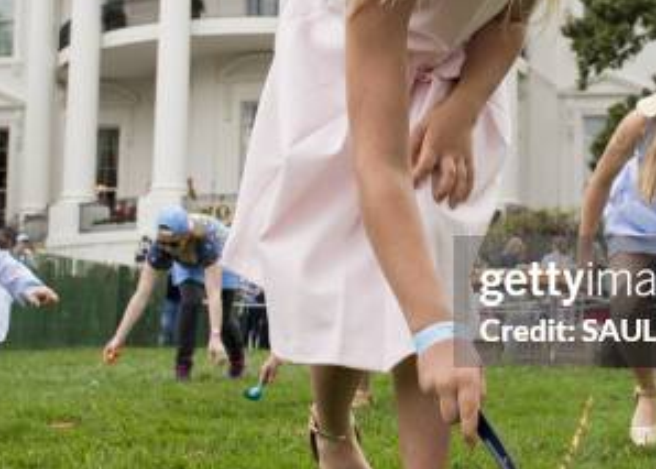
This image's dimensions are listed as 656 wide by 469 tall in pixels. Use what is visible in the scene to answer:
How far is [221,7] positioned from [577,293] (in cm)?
3152

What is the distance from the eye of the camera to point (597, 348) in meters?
7.02

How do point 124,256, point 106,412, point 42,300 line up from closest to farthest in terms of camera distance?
point 42,300, point 106,412, point 124,256

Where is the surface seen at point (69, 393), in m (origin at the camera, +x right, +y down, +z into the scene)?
(-1.61, 0.98, 8.99)

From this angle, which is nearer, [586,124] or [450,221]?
[450,221]

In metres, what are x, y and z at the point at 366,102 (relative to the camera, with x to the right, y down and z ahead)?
(0.08, -0.27, 2.92)

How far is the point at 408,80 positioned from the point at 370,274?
0.43 metres

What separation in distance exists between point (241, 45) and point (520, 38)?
3223 centimetres

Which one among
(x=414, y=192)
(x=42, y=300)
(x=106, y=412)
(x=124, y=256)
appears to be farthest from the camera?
(x=124, y=256)

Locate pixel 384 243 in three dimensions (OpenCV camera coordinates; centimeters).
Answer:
(11, 2, 284)

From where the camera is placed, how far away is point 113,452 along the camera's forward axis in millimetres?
5430

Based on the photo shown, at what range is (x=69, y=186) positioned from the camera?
34547 millimetres

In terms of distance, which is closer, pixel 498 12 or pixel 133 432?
pixel 498 12

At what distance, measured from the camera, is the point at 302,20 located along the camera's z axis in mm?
3327

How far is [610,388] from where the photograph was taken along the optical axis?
1004cm

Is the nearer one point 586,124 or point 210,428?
point 210,428

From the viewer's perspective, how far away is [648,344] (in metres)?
6.46

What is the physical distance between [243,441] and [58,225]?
28509 millimetres

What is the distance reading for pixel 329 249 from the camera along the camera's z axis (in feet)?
10.4

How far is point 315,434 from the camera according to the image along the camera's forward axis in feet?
13.1

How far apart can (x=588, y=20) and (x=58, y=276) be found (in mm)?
13436

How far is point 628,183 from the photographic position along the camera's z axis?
658 cm

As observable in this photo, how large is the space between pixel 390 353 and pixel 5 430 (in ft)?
12.5
